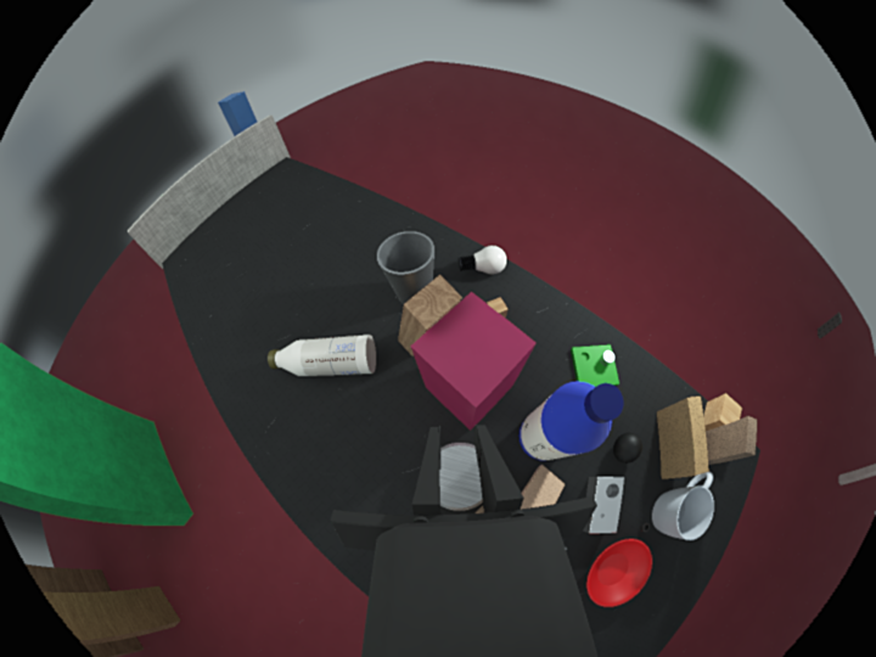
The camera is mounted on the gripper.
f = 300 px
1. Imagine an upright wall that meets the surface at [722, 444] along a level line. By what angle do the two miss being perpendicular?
Around 90°.
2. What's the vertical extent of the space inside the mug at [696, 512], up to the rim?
Around 6.0 cm.
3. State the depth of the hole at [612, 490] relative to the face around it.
Around 2.1 cm.
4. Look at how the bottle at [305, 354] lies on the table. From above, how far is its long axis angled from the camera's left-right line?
Around 3°.
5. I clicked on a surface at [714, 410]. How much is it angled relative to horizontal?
Around 90°.
